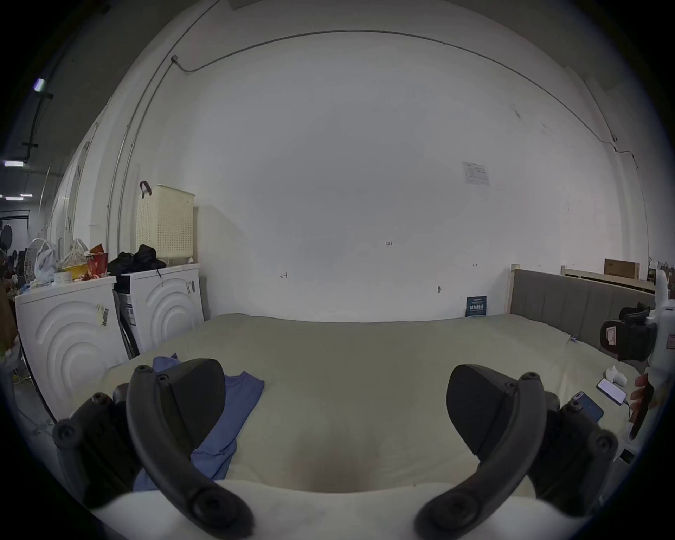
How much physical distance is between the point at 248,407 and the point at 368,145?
55.67 inches

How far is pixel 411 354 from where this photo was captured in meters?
0.70

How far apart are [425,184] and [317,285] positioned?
92.2cm

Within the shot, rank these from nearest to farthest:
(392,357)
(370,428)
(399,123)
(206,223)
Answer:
1. (370,428)
2. (392,357)
3. (399,123)
4. (206,223)

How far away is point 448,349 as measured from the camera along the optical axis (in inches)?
28.02

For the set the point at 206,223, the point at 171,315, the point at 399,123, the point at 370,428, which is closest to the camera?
the point at 370,428

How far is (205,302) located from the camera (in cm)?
126.5

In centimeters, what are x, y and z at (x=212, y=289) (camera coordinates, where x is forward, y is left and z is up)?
(125.1, 90.8, -13.6)

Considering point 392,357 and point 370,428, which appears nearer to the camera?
point 370,428

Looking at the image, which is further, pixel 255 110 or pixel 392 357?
pixel 255 110

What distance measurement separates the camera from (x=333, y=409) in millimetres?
433

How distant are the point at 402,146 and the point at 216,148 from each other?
1363 millimetres

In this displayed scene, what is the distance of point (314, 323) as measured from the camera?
1108 millimetres

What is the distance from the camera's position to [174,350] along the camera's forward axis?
0.61 meters

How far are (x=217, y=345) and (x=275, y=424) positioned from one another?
0.53 meters

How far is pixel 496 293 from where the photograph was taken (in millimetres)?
1112

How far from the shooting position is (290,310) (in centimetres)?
121.6

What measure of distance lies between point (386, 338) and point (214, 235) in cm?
128.0

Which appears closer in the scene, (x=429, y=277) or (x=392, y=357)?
(x=392, y=357)

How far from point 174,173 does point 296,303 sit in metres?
1.57

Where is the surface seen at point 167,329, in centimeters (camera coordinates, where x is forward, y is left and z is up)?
(79.4, 92.8, -32.1)

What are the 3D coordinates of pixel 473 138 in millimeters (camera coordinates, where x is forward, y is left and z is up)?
(1024, -993, 970)

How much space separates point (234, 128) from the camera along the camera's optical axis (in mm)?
1134
